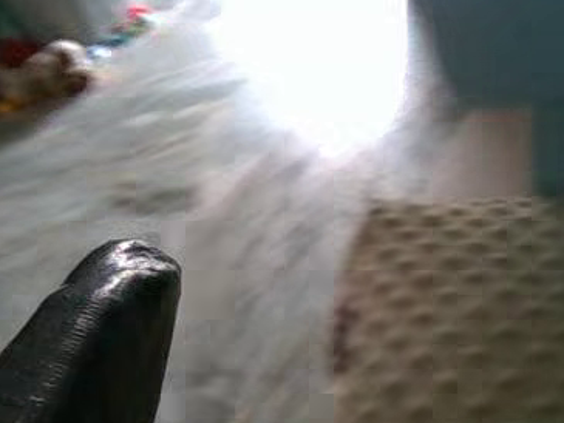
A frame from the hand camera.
Q1. Identify whichever of the spot at pixel (275, 355) and the spot at pixel (512, 328) lies farther from the camera.
A. the spot at pixel (512, 328)
B. the spot at pixel (275, 355)
A1. B

Q2. Identify whichever of the spot at pixel (197, 394) and the spot at pixel (357, 411) lies farther from the camera.
A. the spot at pixel (197, 394)
B. the spot at pixel (357, 411)
A2. A

Q3. Identify whichever of the spot at pixel (473, 204) and the pillow near (504, 400) lies farther from the camera.
A. the pillow near (504, 400)
B. the spot at pixel (473, 204)
A3. B

Q4. Identify whichever of the spot at pixel (377, 190) and the spot at pixel (379, 409) lies farther from the camera.
A. the spot at pixel (379, 409)
B. the spot at pixel (377, 190)
A4. B

Q5. Please determine how far apart the pillow near (504, 400) and the spot at pixel (379, 409) are.
A. 2.2 inches
B. 1.0 inches
A5. A

Q6. How far from the spot at pixel (197, 394) is the spot at pixel (377, 190)?
A. 11.5 inches
B. 17.5 inches
A6. B

